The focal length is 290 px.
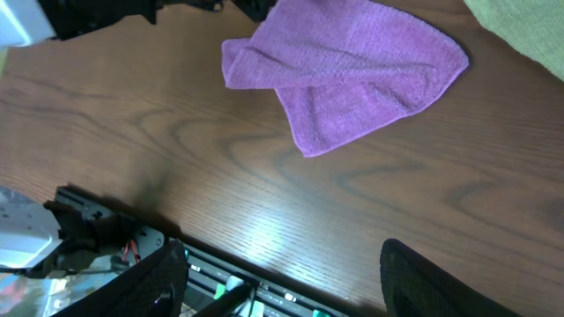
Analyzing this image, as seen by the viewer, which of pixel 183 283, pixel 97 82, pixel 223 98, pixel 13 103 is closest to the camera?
pixel 183 283

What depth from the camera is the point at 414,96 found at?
37.0 cm

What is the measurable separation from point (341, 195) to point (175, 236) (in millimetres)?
291

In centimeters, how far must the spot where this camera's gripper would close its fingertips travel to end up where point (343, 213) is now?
31.3

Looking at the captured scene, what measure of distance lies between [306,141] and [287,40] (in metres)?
0.161

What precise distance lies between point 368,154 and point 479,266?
7.17 inches

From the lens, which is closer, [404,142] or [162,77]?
[404,142]

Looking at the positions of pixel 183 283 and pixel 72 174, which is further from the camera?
pixel 72 174

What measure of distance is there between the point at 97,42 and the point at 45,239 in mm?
447

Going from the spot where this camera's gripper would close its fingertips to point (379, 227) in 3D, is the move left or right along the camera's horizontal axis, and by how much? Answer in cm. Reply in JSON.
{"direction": "right", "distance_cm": 13.1}

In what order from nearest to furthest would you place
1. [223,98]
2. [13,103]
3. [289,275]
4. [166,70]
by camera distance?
1. [289,275]
2. [223,98]
3. [166,70]
4. [13,103]

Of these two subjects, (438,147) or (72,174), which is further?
(72,174)

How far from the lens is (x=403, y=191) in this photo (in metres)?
0.367

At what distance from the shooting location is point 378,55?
1.290 feet

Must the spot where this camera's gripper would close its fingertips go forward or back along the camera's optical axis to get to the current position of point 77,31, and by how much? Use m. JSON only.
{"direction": "forward", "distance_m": 0.113}

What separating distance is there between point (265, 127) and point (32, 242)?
0.322 metres

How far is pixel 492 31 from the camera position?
0.333m

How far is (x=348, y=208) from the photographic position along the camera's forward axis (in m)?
0.390

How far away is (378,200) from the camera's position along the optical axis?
377 millimetres

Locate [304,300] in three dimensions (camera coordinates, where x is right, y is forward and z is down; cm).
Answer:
(3.4, 38.4, 19.4)

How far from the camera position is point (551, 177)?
1.032 feet

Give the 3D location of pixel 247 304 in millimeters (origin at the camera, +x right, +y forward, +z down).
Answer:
(-46, 406, 210)

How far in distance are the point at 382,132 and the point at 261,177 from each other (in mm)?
188

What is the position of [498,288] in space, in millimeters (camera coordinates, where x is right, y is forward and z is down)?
(249, 322, 149)

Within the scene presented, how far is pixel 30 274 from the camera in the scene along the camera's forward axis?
1.123 feet

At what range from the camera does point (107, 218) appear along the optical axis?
18.94 inches

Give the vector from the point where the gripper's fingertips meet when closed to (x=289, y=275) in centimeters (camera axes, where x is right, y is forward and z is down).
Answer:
(1.5, 31.7, 13.5)
